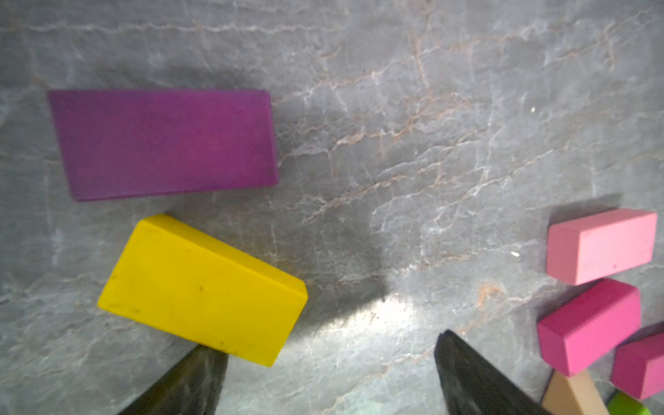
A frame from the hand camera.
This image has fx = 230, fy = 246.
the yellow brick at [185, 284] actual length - 5.9 centimeters.
